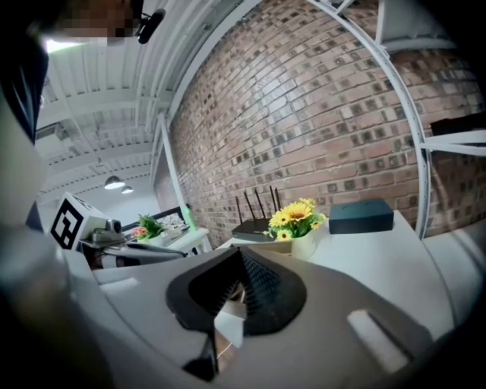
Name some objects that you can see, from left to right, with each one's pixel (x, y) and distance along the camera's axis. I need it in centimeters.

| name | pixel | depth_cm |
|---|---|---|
| green potted plant | [154, 231] | 67.7 |
| white flower pot | [158, 241] | 68.5 |
| yellow sunflower bouquet | [296, 219] | 29.7 |
| white flower pot | [303, 248] | 31.3 |

